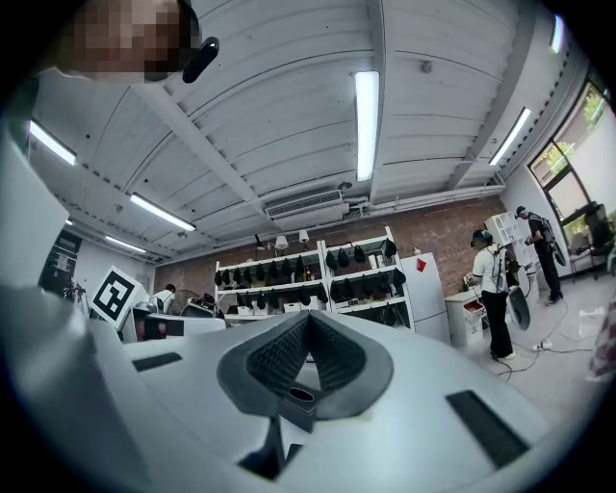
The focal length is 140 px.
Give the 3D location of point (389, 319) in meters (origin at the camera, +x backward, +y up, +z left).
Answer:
(-1.588, -1.005, -1.005)

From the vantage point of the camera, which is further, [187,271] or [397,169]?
[187,271]

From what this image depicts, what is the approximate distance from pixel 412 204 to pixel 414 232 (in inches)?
22.01

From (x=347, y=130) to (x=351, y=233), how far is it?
1880mm

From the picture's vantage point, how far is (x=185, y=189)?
193.9 centimetres

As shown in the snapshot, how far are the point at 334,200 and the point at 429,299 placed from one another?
2.075m

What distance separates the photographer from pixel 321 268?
2094 mm

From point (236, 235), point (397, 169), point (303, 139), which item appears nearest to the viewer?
point (303, 139)

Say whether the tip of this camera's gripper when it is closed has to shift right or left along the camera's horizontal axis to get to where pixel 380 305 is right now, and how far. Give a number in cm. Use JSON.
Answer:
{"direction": "right", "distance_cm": 93.1}

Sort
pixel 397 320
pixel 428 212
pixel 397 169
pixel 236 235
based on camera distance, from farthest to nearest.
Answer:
1. pixel 236 235
2. pixel 428 212
3. pixel 397 169
4. pixel 397 320

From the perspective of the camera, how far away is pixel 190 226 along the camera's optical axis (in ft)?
7.338

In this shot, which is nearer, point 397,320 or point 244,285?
point 397,320

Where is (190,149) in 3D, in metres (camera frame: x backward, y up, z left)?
(-1.368, 1.171, 1.552)

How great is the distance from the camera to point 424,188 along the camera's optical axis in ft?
8.598

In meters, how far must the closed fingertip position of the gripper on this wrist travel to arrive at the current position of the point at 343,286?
1.950

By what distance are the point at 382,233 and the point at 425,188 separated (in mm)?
1519

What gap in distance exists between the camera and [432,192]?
8.988 ft

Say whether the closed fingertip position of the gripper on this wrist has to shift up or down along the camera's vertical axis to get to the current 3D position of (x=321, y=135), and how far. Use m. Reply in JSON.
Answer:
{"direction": "up", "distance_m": 1.344}

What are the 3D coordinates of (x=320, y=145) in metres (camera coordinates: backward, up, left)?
(-1.700, 1.235, -0.125)

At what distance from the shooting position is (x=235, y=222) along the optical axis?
3.158 meters

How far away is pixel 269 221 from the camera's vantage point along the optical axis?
3.077 m

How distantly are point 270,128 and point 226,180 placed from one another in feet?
2.939

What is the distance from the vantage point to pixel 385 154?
186.0cm

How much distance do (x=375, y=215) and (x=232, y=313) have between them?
3.382 m

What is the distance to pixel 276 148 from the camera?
5.462 feet

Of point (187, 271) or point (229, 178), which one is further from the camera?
point (187, 271)

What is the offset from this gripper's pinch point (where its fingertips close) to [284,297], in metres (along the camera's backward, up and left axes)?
(-2.201, -0.890, 0.427)
